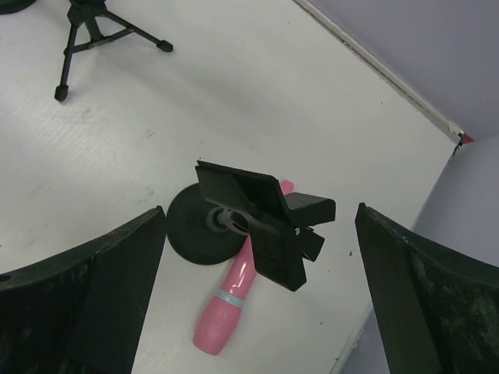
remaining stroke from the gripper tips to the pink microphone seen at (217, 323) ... 3.6 centimetres.
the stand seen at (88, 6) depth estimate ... 36.2 centimetres.
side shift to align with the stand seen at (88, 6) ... Left 19.5 centimetres.
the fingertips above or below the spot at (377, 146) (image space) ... Below.
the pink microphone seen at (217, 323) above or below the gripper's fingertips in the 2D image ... Below.
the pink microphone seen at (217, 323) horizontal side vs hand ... Left.
